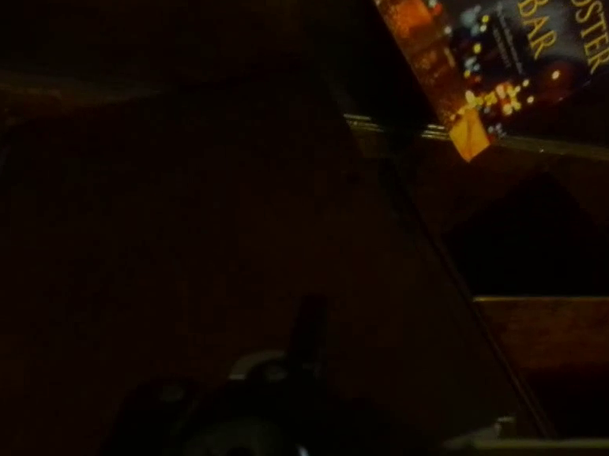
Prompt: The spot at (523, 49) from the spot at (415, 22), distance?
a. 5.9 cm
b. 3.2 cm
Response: a. 5.9 cm

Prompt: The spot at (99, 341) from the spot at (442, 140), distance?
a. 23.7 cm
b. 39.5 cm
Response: a. 23.7 cm

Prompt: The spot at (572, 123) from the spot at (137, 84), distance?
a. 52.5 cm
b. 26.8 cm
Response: b. 26.8 cm

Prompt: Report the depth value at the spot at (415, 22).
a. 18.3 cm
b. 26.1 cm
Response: b. 26.1 cm

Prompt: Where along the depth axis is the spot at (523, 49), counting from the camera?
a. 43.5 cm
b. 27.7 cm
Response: b. 27.7 cm

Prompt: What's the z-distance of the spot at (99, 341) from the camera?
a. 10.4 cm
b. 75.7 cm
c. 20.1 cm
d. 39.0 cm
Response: c. 20.1 cm

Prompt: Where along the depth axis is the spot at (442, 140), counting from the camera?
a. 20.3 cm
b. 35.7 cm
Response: b. 35.7 cm

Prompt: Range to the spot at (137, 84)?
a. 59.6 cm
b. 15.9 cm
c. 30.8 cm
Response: c. 30.8 cm

